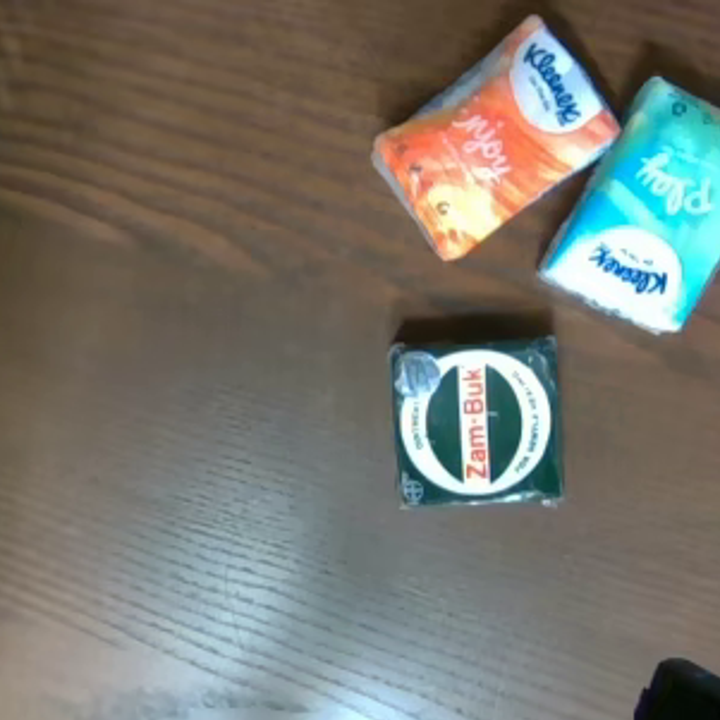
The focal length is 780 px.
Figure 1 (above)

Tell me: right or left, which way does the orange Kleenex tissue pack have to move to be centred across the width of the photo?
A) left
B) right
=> A)
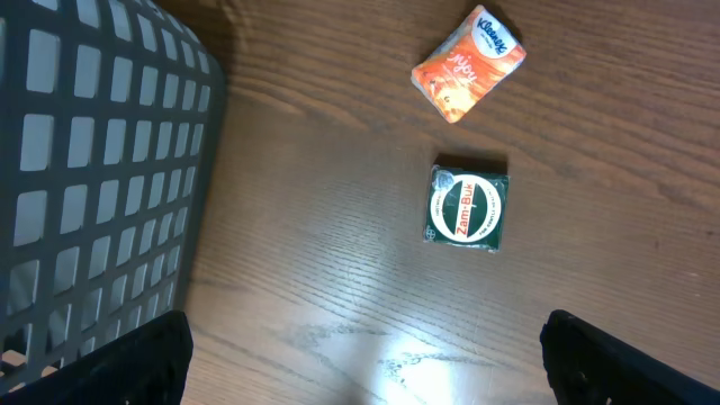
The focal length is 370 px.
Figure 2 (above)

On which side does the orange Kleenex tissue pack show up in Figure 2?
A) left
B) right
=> B)
